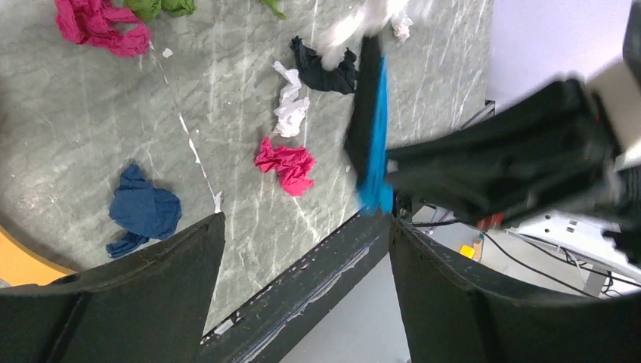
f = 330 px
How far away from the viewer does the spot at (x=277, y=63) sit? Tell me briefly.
The spot at (x=277, y=63) sits about 11.3 inches away.
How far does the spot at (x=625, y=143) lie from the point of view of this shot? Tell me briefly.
It's about 6.9 inches away.
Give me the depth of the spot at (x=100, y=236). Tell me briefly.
Maybe 9.3 inches.
